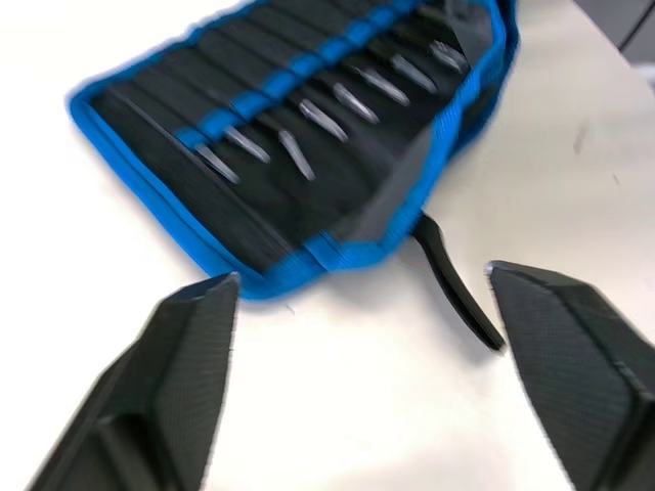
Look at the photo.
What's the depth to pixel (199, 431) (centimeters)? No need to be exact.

7 cm

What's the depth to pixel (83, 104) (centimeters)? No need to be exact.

20 cm

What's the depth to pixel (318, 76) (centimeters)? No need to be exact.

20 cm

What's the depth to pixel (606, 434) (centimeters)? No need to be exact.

6 cm

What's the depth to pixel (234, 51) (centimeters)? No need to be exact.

22 cm

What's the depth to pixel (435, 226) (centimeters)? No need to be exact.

15 cm

